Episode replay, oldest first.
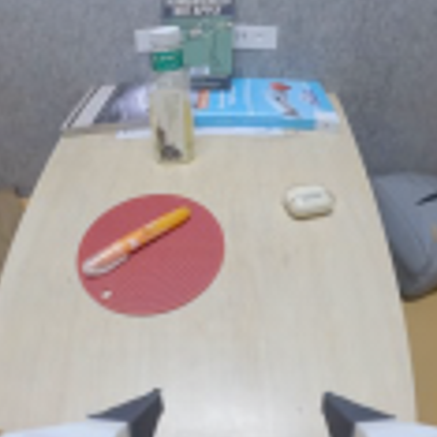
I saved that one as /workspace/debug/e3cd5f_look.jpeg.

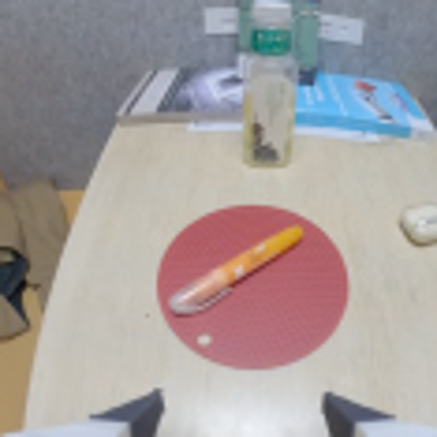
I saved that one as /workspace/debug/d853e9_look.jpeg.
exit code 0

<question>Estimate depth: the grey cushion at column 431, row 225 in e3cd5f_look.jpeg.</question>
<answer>Roughly 55.9 cm.</answer>
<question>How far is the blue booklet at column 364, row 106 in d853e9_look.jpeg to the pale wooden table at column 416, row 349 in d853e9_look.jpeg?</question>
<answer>Roughly 39.3 cm.</answer>
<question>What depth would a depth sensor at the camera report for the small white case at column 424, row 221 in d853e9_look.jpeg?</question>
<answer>Roughly 29.6 cm.</answer>
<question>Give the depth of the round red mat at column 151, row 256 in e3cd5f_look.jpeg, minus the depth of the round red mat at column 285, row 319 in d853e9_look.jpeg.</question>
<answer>10.2 cm.</answer>
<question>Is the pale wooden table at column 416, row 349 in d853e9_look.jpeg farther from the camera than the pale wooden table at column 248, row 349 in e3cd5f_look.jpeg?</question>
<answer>Nope.</answer>
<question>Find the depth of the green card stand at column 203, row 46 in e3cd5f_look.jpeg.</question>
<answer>Roughly 57.3 cm.</answer>
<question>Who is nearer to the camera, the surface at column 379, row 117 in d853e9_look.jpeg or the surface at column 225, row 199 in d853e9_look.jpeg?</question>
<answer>The surface at column 225, row 199 in d853e9_look.jpeg.</answer>
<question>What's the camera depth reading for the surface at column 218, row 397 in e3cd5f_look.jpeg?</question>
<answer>Roughly 24.8 cm.</answer>
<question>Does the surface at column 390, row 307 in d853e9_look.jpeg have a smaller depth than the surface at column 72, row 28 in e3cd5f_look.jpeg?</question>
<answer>Yep.</answer>
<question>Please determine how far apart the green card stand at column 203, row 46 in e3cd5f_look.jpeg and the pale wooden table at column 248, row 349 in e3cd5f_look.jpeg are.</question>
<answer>Roughly 54.4 cm.</answer>
